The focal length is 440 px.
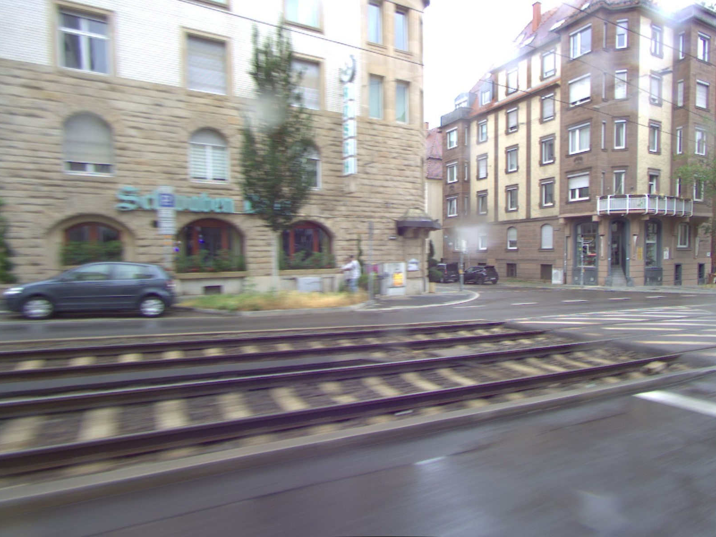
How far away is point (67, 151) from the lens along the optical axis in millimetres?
15541

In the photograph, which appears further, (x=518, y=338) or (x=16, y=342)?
(x=518, y=338)

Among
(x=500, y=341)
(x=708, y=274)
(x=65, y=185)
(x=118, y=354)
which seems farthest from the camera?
(x=708, y=274)

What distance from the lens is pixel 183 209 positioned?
14.7 meters

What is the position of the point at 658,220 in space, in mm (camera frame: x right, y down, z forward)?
(21746, -3353, 30450)

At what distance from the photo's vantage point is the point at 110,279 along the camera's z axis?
1197 centimetres

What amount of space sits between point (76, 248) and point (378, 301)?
10.5 meters

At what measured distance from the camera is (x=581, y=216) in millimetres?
30904

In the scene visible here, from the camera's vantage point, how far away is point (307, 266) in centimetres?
1903

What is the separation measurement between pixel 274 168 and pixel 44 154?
302 inches

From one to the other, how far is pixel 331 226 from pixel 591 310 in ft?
35.6

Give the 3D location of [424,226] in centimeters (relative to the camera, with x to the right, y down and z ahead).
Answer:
(350, -213, 2291)

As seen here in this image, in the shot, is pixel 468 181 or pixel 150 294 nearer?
pixel 150 294

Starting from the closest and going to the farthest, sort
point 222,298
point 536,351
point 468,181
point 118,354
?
point 118,354 → point 536,351 → point 222,298 → point 468,181

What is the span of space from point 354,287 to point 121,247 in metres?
8.55

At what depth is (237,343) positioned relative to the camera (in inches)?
337

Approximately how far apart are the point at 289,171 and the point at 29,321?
7.71m

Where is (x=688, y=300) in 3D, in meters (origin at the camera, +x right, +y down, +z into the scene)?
(13.53, 1.27, 17.16)

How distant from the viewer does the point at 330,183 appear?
63.5 feet

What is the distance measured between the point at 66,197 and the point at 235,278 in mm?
6042

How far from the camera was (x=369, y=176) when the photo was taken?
20218 mm

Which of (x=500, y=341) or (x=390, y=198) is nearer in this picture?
(x=500, y=341)

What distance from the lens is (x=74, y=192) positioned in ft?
50.5
